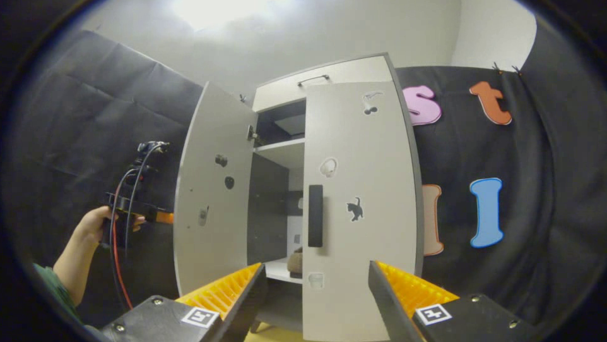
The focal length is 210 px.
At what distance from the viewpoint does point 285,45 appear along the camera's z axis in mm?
1457

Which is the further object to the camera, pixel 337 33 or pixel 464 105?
pixel 337 33

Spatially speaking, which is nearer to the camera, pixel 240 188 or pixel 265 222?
pixel 240 188

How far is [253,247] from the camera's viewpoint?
2.033 feet

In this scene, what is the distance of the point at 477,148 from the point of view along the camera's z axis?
59.7 centimetres

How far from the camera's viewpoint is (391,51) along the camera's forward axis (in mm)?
1486

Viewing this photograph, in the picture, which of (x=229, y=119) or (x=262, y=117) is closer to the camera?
(x=229, y=119)

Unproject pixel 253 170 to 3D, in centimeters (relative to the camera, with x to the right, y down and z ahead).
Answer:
(-17.1, -0.4, 68.3)

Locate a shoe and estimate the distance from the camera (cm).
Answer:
(294, 261), 52.8 cm

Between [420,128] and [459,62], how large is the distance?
1587mm

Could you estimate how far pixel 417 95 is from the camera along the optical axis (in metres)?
0.772

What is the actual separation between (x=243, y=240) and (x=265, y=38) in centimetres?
172.7

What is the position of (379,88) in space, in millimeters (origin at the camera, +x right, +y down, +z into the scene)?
(210, -267, 501)

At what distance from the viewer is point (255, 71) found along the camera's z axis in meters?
1.746

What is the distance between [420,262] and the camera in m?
0.351

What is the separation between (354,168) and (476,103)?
76.0 cm

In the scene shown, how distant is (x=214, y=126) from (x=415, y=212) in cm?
58.5

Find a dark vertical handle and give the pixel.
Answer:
(316, 215)

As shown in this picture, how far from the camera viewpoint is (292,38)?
4.565 feet
